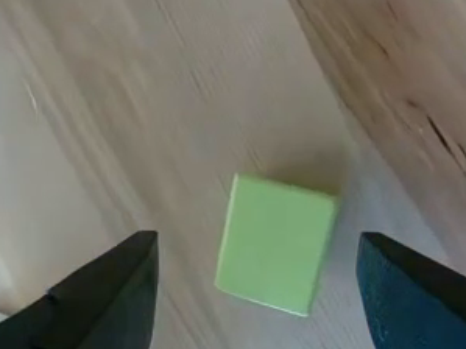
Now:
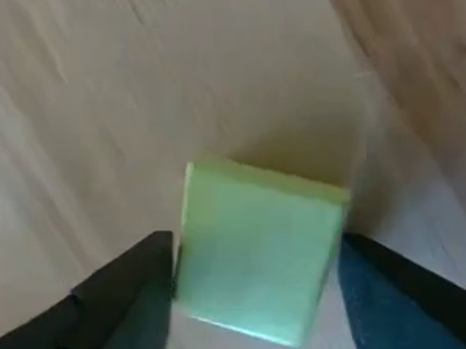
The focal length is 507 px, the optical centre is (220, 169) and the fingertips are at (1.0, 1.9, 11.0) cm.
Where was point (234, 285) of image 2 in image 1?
[258, 267]
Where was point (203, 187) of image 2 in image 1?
[241, 195]
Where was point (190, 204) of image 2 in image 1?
[234, 208]
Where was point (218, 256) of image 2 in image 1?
[248, 246]
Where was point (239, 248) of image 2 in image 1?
[262, 240]
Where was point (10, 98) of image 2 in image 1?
[105, 140]
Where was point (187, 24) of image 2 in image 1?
[229, 88]
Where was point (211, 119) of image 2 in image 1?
[244, 152]
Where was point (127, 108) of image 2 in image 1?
[186, 145]
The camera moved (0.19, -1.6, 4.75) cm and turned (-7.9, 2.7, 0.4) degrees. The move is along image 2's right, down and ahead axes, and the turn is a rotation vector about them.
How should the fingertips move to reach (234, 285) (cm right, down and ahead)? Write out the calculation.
In image 1: (258, 267)
Lens distortion: small
Without the rotation = (258, 267) rotated by (7.9, -2.7, -0.4) degrees = (234, 196)
Shift in y = 196 - 285 = -89 px
Pixels from centre = 196 - 169 = 27 px
Depth = (focal length * move down - pixels from centre * move ahead) / shift = (507 * (-1.6) - 27 * 4.75) / (-89) = (-811.2 - 128.25) / (-89) = -939.45 / (-89) = 10.6 cm
Right of the camera = (x - centre x) * depth / focal length = (234 - 220) * 10.6 / 507 = 0.3 cm
Down from the camera = (y - centre y) * depth / focal length = (285 - 169) * 10.6 / 507 = 2.4 cm
Offset = (right, down, depth) - fingertips = (0.3, 2.4, 10.6) - (1.0, 1.9, 11.0) = (-0.7, 0.5, -0.4) cm
Would closing now pinch that exact spot? yes
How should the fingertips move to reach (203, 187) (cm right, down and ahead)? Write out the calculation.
In image 1: (241, 195)
Lens distortion: small
Without the rotation = (241, 195) rotated by (7.9, -2.7, -0.4) degrees = (217, 125)
Shift in y = 125 - 187 = -62 px
Pixels from centre = 125 - 169 = -44 px
Depth = (focal length * move down - pixels from centre * move ahead) / shift = (507 * (-1.6) - (-44) * 4.75) / (-62) = (-811.2 - (-209)) / (-62) = -602.2 / (-62) = 9.7 cm
Right of the camera = (x - centre x) * depth / focal length = (203 - 220) * 9.7 / 507 = -0.3 cm
Down from the camera = (y - centre y) * depth / focal length = (187 - 169) * 9.7 / 507 = 0.3 cm
Offset = (right, down, depth) - fingertips = (-0.3, 0.3, 9.7) - (1.0, 1.9, 11.0) = (-1.3, -1.6, -1.3) cm
Would closing now pinch that exact spot? no
